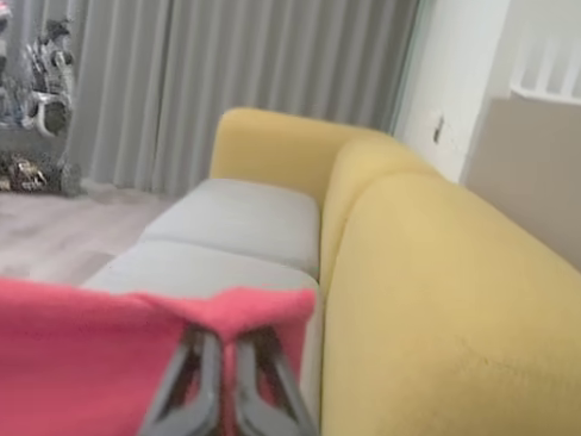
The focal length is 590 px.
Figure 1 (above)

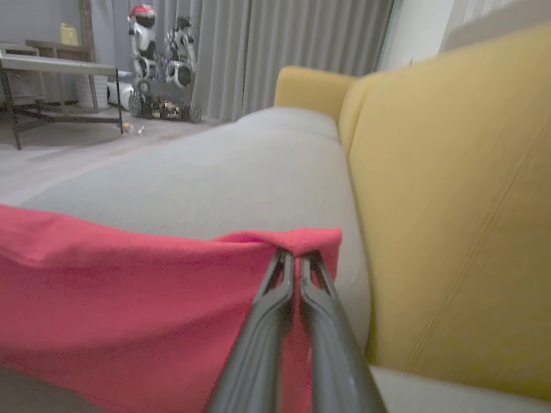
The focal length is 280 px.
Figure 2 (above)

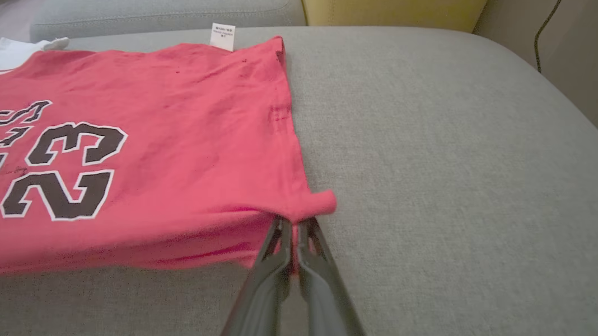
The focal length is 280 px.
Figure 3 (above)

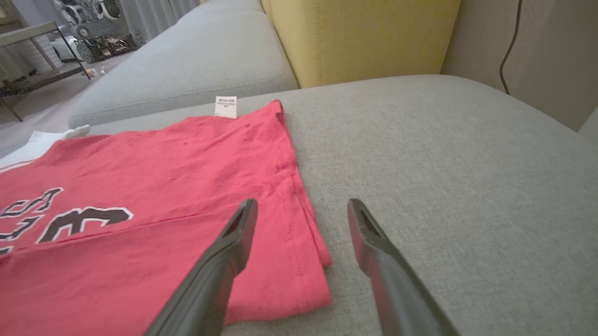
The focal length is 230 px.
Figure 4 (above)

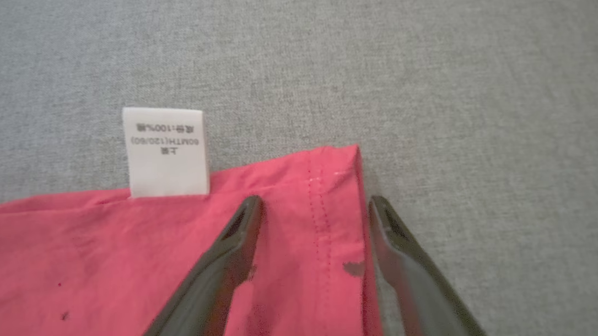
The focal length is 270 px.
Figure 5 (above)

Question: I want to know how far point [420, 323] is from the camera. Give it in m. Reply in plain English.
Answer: Approximately 0.06 m.

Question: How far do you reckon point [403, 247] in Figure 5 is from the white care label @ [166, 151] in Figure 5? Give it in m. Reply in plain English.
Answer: I'd say 0.09 m.

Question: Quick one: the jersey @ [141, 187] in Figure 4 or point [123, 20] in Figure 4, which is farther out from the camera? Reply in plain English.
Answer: Probably point [123, 20] in Figure 4.

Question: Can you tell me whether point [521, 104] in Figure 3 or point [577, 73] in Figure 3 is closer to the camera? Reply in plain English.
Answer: Going with point [521, 104] in Figure 3.

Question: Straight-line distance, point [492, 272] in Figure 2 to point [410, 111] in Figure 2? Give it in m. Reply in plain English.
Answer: I'd say 0.32 m.

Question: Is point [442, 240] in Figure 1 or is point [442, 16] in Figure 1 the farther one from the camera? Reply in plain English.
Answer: Point [442, 16] in Figure 1 is further.

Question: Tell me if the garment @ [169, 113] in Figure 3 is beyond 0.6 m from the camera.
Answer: No

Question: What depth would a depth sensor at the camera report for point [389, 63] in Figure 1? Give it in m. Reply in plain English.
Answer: Point [389, 63] in Figure 1 sits about 3.65 m away.

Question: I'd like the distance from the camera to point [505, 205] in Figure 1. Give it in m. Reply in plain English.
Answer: Around 1.31 m.

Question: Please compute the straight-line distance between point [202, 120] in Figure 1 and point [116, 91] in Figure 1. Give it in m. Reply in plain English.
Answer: approx 0.58 m

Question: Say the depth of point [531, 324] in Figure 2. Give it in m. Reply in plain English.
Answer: I'd estimate 0.24 m.

